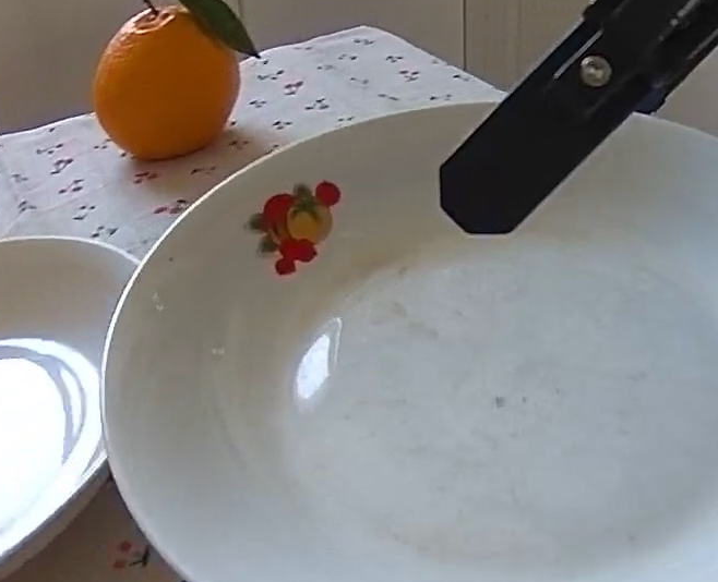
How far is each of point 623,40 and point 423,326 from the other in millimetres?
93

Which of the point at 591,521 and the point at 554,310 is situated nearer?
the point at 591,521

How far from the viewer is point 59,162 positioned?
45.6cm

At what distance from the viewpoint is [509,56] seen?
1.249 metres

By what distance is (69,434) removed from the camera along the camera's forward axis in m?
0.270

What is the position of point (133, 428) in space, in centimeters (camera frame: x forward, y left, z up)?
(14.8, 4.3, -2.5)

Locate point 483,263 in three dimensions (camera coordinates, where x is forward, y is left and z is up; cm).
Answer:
(21.4, -3.3, 0.7)

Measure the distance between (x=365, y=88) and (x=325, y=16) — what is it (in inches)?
29.72

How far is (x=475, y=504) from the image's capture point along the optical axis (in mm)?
155

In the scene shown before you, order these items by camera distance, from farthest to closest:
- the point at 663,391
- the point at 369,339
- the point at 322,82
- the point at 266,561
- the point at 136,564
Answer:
the point at 322,82
the point at 136,564
the point at 369,339
the point at 663,391
the point at 266,561

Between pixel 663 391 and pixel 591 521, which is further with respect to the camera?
pixel 663 391

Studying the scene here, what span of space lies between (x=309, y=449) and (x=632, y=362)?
0.250ft

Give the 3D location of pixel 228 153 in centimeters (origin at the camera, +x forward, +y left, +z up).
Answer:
(43.9, 7.3, 7.6)

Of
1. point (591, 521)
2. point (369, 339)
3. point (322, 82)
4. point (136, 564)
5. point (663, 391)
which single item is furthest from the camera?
point (322, 82)

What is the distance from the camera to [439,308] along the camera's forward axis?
0.663 ft

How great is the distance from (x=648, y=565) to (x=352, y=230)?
118 mm

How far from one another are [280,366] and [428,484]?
46mm

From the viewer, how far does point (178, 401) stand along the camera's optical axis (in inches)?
6.37

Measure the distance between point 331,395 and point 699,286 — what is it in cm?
9.6

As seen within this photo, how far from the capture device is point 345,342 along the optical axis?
0.194 meters

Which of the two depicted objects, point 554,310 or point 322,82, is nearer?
point 554,310

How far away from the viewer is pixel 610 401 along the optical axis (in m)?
0.171

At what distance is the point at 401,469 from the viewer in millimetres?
164
